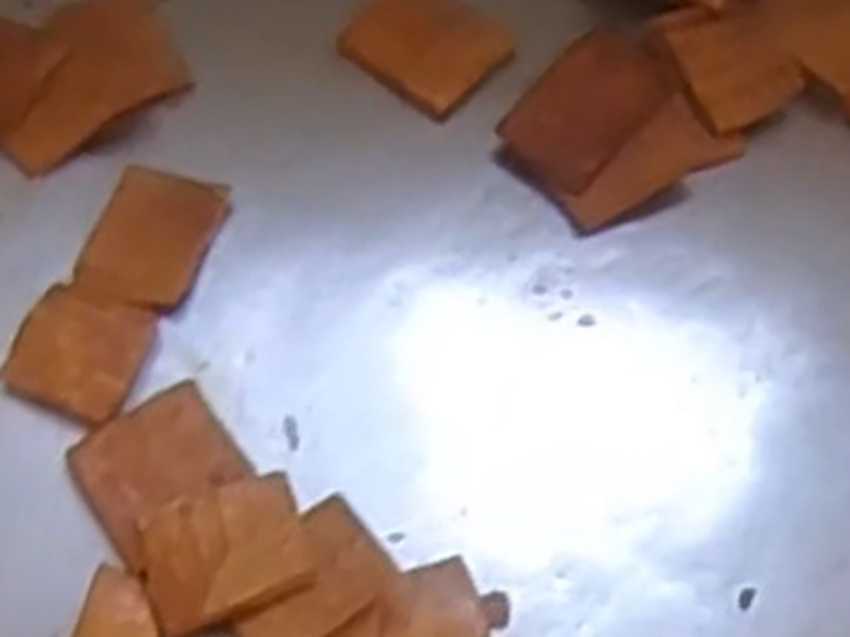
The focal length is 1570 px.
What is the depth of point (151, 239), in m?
0.672
